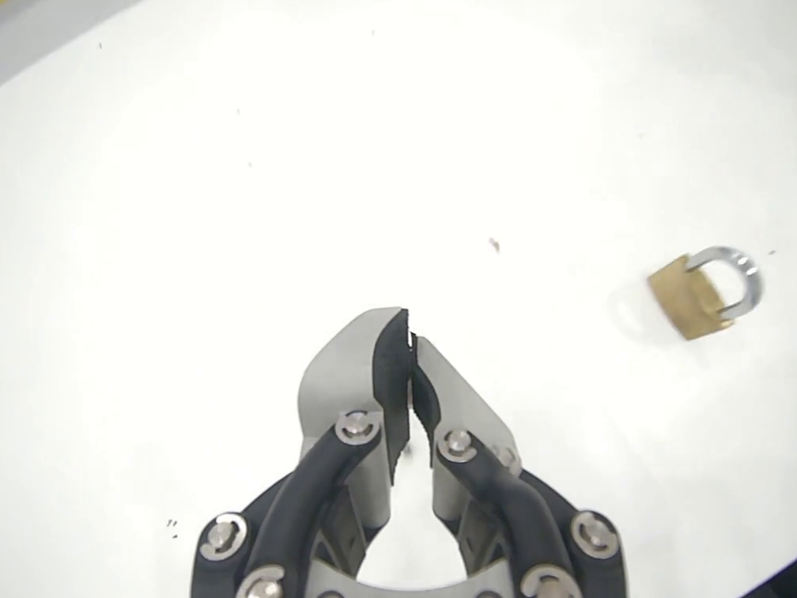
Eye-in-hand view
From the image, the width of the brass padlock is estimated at four centimetres.
